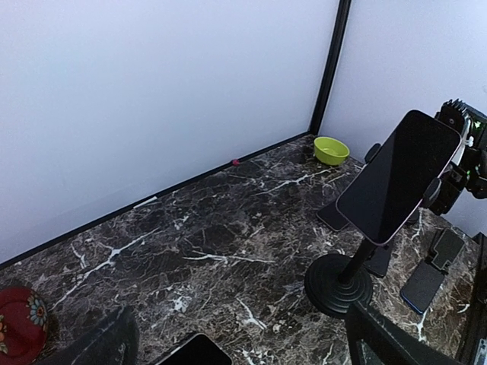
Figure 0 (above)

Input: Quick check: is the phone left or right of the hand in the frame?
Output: right
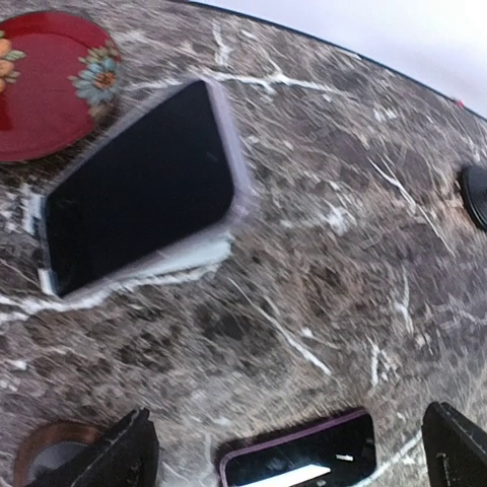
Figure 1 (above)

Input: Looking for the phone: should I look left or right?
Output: right
